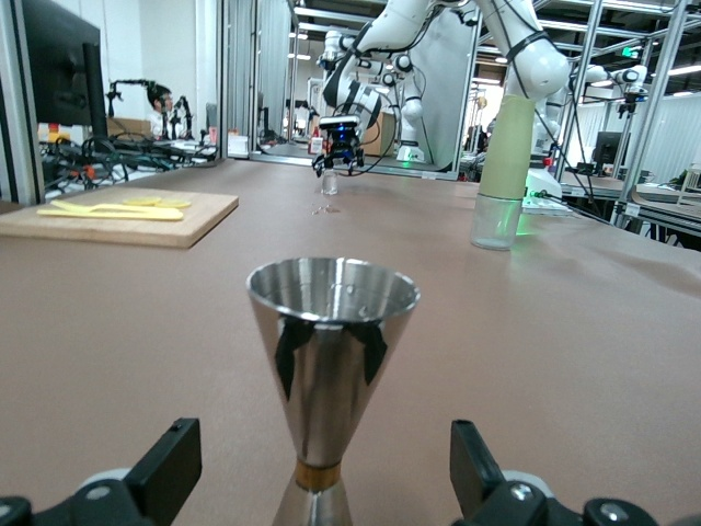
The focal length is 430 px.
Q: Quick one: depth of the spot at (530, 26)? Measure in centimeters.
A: 101.8 cm
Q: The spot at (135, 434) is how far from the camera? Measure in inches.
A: 8.4 in
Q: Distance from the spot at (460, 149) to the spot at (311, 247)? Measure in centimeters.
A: 206.7 cm
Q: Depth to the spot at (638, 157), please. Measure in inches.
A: 71.7 in
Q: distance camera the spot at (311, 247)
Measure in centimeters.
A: 59.4 cm
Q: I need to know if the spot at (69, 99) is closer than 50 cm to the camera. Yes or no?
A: no
